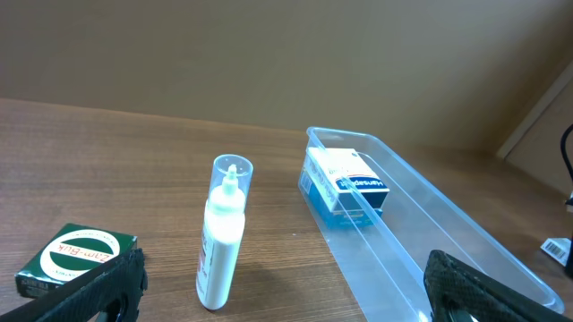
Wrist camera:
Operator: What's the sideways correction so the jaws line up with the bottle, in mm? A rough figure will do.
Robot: 46 mm left
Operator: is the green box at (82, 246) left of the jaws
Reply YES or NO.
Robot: YES
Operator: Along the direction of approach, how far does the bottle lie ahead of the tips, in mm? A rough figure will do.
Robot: approximately 102 mm
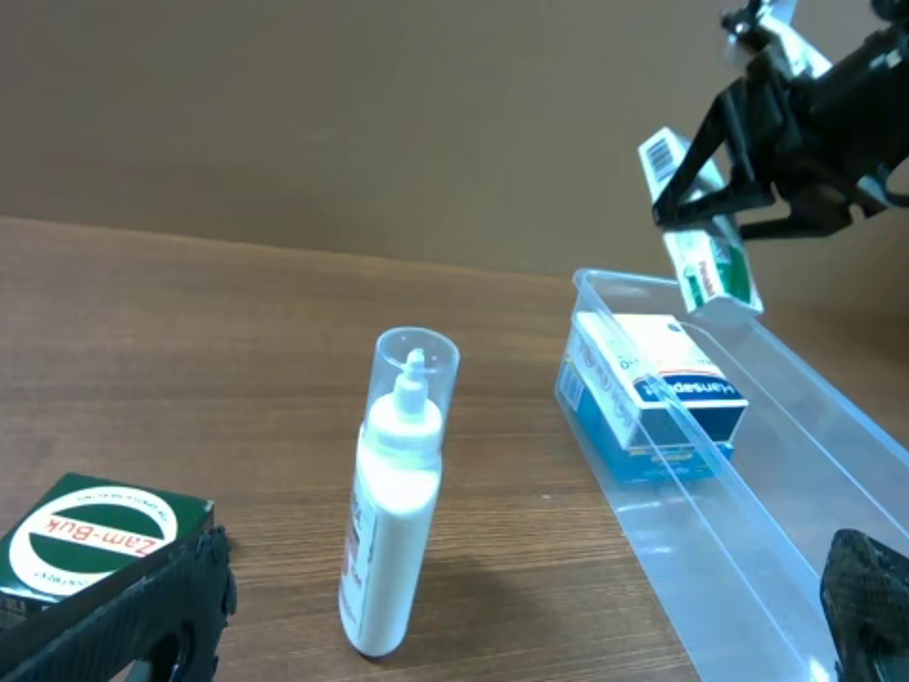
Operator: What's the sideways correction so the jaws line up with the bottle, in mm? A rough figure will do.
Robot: 46 mm left
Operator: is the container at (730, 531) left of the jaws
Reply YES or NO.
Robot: NO
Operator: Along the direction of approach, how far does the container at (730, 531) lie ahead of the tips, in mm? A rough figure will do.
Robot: approximately 137 mm
